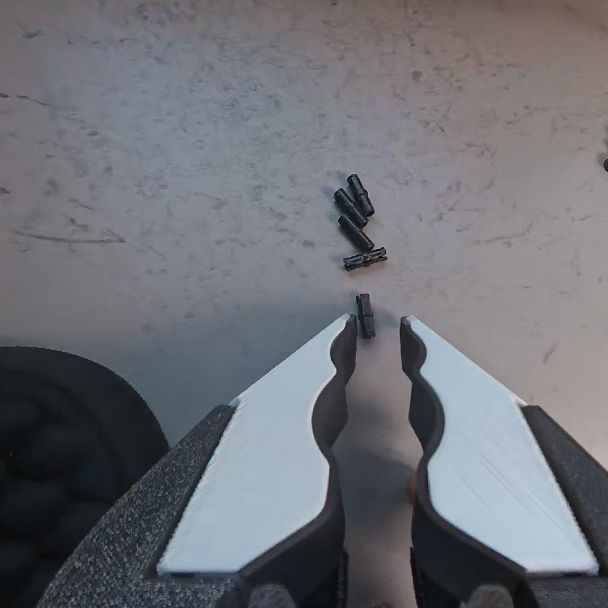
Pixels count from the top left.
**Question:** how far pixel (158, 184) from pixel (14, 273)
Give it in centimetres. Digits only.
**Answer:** 5.6

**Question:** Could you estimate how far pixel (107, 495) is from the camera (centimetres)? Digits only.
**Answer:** 12.4

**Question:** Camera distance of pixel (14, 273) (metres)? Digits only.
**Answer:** 0.166

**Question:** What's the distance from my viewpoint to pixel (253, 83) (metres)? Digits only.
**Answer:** 0.188

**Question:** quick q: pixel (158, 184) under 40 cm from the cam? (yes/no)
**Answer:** yes

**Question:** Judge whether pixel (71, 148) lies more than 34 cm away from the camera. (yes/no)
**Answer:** no

